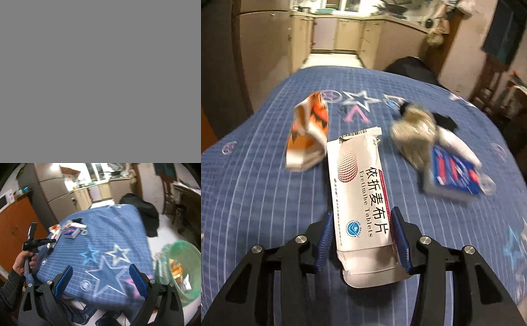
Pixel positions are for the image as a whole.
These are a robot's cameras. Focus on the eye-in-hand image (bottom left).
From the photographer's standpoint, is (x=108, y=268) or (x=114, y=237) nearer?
(x=108, y=268)

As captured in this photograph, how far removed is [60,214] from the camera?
3.105 ft

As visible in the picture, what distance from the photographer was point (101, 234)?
0.291 metres

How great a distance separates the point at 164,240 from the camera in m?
0.761

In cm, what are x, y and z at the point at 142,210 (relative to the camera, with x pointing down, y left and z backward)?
(-51.0, -59.2, -92.0)

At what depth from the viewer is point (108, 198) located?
8.831 ft

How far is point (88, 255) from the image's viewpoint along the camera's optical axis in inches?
9.35

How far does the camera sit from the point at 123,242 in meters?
0.232

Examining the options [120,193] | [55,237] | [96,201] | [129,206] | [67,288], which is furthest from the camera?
[96,201]

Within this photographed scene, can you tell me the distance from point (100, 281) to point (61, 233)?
0.357 m

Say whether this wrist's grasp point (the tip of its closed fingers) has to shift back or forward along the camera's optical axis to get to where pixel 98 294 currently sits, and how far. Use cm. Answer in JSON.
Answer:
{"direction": "forward", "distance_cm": 2.2}

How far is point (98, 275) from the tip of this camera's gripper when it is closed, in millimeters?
68

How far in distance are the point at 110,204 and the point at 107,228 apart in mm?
2319

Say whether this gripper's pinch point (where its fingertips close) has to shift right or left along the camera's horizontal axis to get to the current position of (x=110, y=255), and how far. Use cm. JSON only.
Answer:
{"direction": "right", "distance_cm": 2.5}

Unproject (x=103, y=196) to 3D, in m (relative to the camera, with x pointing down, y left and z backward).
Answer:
(-1.988, -0.087, -2.657)

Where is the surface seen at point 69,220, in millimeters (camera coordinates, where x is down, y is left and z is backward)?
(-139, 178, -381)

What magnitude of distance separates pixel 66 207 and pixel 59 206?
18.9cm

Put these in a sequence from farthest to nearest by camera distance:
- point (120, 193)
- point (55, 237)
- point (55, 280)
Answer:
point (120, 193)
point (55, 237)
point (55, 280)

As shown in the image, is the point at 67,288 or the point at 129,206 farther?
the point at 129,206

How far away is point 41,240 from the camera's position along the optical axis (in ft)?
0.792

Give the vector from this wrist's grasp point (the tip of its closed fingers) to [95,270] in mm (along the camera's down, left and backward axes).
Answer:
(28, 15, -66)

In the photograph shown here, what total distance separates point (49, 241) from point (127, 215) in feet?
1.252

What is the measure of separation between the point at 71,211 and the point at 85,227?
110.8 cm

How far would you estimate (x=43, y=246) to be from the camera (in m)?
0.380

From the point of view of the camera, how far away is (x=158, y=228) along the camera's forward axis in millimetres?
941

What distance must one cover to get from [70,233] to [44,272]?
20.9 cm

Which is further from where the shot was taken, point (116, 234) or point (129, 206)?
point (129, 206)
